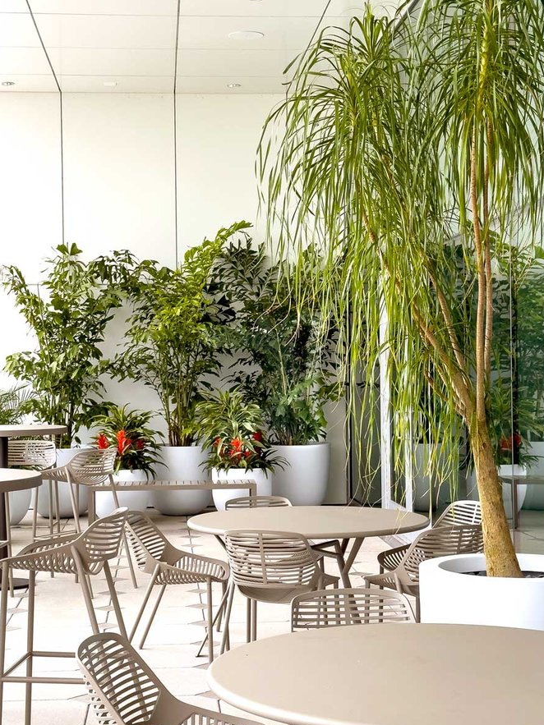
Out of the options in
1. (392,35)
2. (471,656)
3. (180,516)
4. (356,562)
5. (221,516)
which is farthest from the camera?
(180,516)

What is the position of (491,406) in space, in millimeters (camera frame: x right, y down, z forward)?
(1167, 231, 5507)

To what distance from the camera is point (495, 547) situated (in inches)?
147

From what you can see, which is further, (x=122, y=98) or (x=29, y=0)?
(x=122, y=98)

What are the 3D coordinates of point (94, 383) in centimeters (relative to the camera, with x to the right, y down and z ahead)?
(-175, 21, 1023)

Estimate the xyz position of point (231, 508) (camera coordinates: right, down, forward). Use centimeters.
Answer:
(-21, 77, 543)

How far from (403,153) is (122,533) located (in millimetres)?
1831

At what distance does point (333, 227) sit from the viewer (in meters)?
3.60

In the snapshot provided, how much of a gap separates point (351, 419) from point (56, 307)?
3.17m

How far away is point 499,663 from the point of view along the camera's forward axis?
2.26m

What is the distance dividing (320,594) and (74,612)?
343 centimetres

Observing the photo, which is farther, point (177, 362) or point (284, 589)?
point (177, 362)

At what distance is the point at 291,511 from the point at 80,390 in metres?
5.54

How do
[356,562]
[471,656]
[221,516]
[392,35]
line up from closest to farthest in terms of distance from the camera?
1. [471,656]
2. [392,35]
3. [221,516]
4. [356,562]

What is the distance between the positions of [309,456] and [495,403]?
14.8 ft

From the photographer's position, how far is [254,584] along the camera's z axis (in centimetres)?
402

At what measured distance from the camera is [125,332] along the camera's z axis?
10354 mm

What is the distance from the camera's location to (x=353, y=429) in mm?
10325

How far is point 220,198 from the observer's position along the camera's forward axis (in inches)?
417

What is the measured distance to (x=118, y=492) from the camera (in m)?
9.59

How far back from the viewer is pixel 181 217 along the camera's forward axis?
10529 millimetres

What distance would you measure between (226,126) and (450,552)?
714cm

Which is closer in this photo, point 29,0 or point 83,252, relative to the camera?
point 29,0
